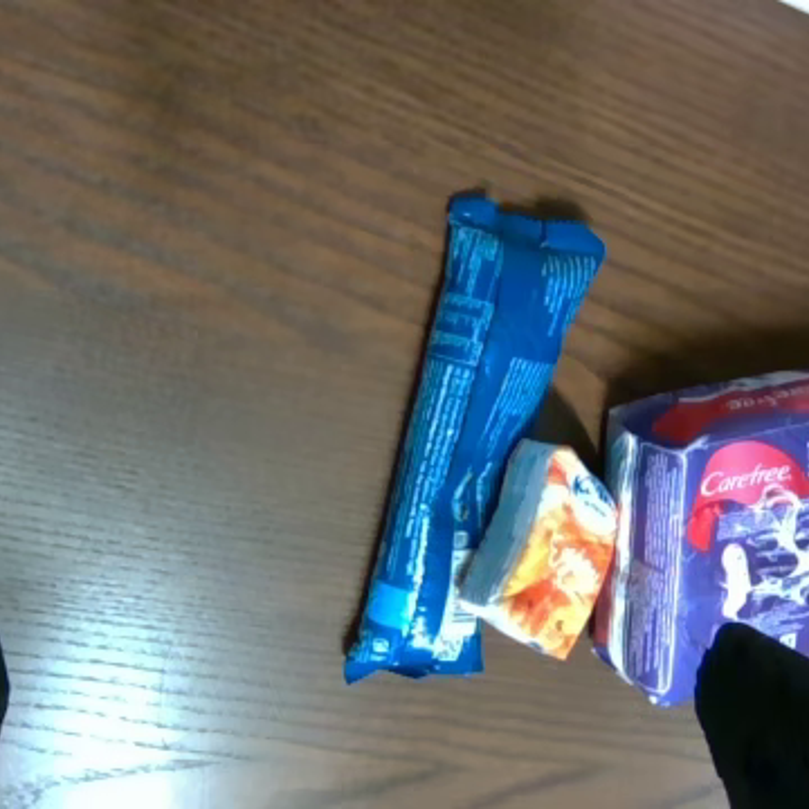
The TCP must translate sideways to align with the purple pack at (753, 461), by 6.2 in right.
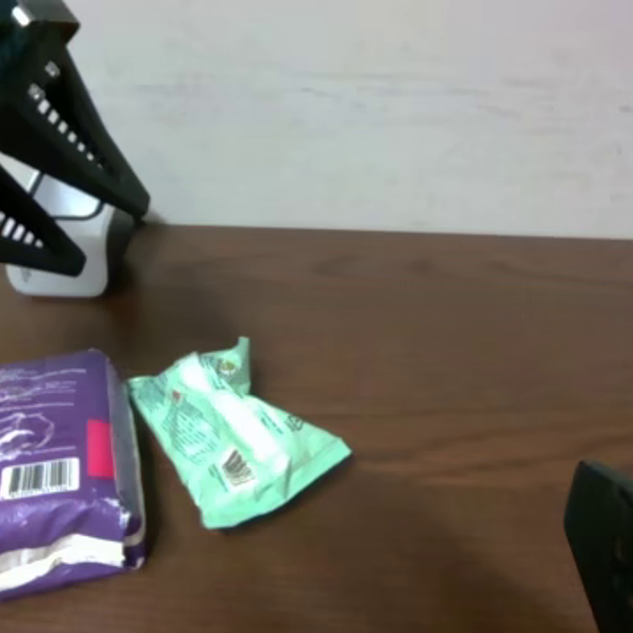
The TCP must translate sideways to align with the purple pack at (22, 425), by 4.5 in left.
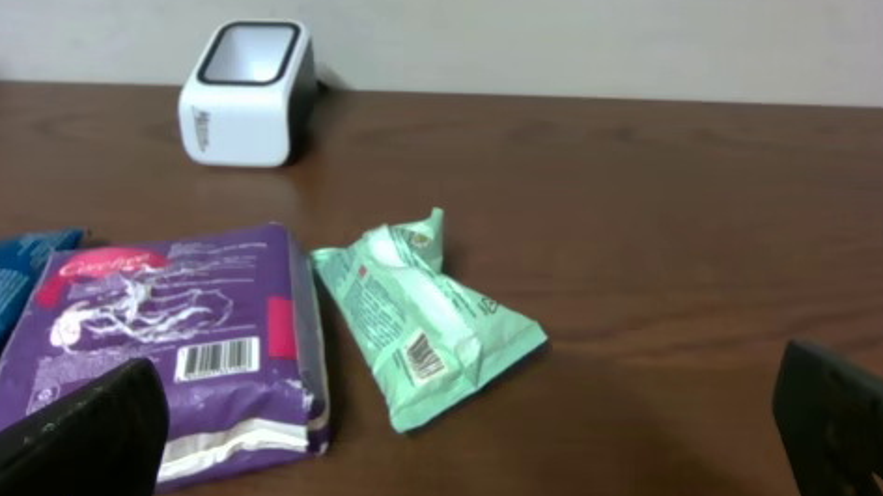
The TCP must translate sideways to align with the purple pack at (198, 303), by 4.5 in left.
